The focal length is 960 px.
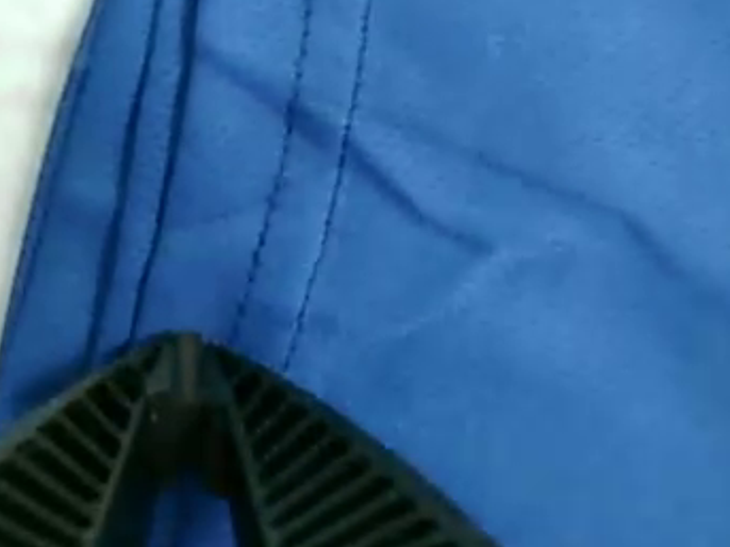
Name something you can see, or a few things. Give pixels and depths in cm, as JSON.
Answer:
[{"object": "hem", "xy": [209, 143], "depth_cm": 12.7}]

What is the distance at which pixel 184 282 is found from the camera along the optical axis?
130 mm

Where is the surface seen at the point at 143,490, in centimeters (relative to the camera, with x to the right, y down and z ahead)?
(-2.6, 2.5, 11.1)

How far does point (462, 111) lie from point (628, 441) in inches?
2.09

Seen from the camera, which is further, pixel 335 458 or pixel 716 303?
pixel 716 303

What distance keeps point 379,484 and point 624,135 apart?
67mm

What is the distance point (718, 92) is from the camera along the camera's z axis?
141 mm

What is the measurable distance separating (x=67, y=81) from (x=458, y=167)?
0.183 feet

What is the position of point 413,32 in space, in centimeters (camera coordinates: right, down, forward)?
(0.7, -3.3, 13.3)

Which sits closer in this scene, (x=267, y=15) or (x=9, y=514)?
(x=9, y=514)

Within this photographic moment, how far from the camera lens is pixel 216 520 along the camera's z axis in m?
0.136

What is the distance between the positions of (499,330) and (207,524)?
1.96 inches

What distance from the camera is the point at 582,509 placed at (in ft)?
0.472

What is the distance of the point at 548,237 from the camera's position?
141mm

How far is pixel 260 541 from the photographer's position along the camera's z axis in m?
0.094

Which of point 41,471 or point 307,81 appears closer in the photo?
point 41,471

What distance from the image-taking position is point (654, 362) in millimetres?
145

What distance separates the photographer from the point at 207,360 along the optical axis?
120 millimetres
